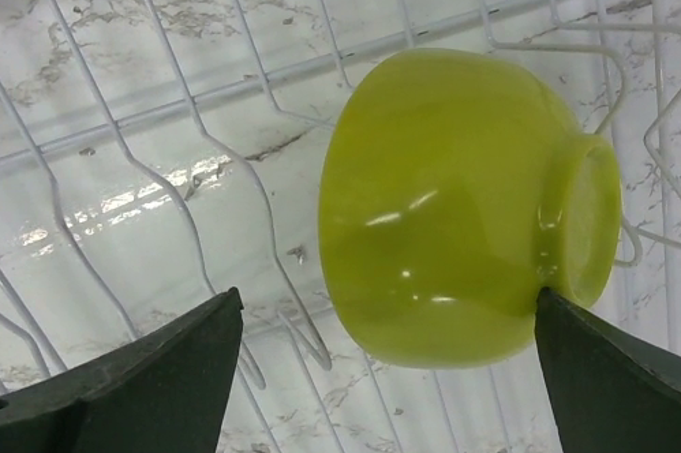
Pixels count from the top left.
With the lime green bowl at pixel <470, 198> as the reference, the dish rack at pixel <167, 56> lies to the left in the picture.
Vertical direction in the photo, the dish rack at pixel <167, 56> to the lime green bowl at pixel <470, 198>: down.
the depth move for the dish rack at pixel <167, 56> to reach the lime green bowl at pixel <470, 198>, relative to the camera, is closer
